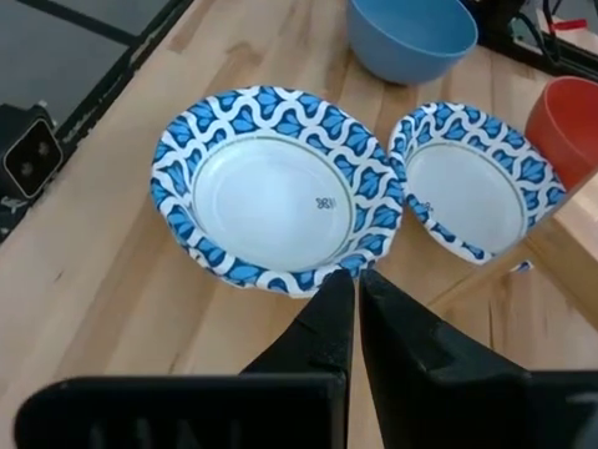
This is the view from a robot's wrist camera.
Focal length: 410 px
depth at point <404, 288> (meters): 0.322
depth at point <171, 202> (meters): 0.262
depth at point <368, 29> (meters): 0.397
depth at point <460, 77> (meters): 0.504
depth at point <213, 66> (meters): 0.409
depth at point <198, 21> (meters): 0.439
